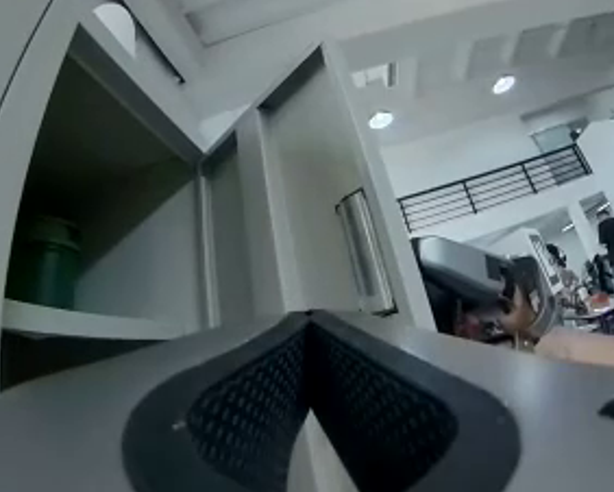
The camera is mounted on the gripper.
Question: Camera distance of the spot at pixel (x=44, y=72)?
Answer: around 0.17 meters

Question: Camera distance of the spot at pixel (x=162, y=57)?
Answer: around 1.18 meters

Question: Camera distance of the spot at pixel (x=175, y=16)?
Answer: around 1.07 meters

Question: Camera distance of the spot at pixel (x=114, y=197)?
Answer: around 0.47 meters

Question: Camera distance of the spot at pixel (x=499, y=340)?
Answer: around 0.26 meters

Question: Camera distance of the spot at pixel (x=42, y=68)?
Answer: around 0.17 meters

